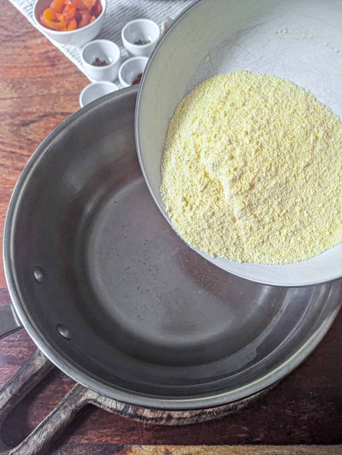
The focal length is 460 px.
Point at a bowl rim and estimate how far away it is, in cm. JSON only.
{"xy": [100, 67], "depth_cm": 70.6}
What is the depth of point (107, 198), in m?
0.692
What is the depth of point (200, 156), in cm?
53.7
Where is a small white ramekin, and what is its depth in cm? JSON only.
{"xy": [102, 54], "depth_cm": 75.2}
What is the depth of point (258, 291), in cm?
63.8
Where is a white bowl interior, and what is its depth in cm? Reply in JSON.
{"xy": [96, 92], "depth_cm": 71.6}
